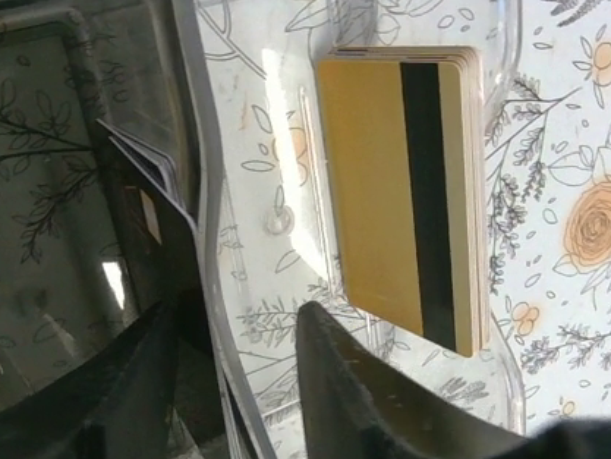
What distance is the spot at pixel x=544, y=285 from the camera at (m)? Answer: 0.282 metres
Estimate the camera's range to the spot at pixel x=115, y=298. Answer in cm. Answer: 18.8 centimetres
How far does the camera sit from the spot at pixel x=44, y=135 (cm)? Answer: 16.6 centimetres
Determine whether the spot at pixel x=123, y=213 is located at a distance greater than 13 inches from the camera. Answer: no
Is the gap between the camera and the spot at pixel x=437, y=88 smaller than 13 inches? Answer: yes
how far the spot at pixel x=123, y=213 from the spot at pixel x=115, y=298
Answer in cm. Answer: 2.7 centimetres
